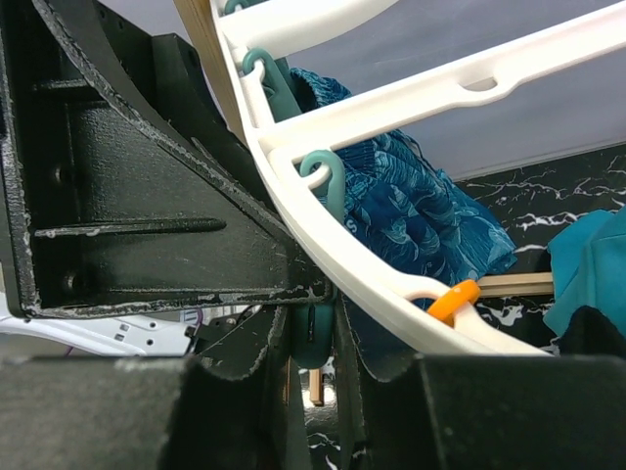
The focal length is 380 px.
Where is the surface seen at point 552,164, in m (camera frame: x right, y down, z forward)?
(0.385, -0.121, 0.622)

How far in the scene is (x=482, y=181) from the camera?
0.625 m

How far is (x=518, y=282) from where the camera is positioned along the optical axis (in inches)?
19.40

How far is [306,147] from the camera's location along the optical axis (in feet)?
0.376

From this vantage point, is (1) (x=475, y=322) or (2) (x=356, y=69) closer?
(1) (x=475, y=322)

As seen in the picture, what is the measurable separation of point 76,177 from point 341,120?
0.081 metres

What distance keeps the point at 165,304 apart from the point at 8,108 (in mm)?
64

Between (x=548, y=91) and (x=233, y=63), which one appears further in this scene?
(x=548, y=91)

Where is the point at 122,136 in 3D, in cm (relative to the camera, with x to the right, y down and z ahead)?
(-5.6, -3.0, 11.0)

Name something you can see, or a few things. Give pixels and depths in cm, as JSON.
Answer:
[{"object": "small orange peg", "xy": [454, 298], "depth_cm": 9.0}, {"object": "teal peg", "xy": [313, 338], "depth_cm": 12.1}]

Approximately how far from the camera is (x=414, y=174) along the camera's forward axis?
31.7cm

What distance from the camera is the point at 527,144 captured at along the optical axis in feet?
2.064

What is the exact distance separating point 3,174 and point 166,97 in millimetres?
78

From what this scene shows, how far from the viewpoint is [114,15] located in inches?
5.53

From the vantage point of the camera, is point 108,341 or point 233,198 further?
point 108,341

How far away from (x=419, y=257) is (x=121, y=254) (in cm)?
26.4

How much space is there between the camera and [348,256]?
9.5 cm

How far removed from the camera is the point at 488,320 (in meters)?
0.506
